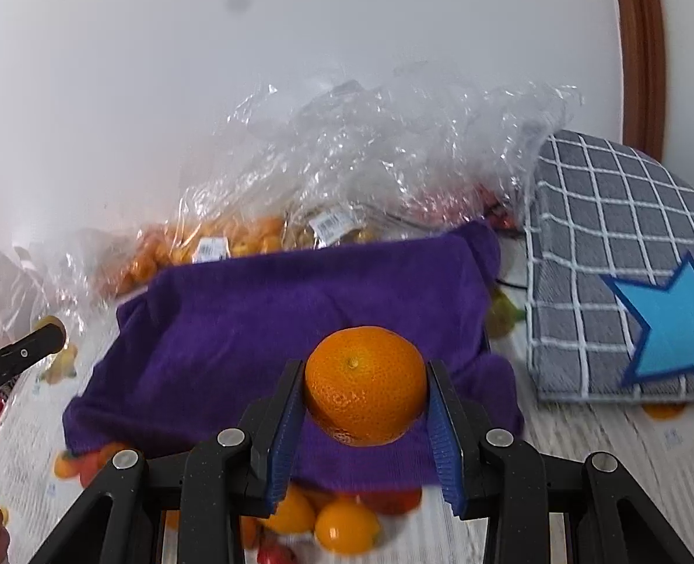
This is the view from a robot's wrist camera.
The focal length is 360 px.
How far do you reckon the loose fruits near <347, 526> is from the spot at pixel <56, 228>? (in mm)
727 mm

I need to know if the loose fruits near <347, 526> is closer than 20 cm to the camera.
Yep

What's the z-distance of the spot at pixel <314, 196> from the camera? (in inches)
15.9 in

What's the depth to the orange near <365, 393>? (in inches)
3.9 in

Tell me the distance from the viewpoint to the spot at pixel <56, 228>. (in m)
0.535 m

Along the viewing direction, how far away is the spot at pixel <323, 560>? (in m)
0.160 m

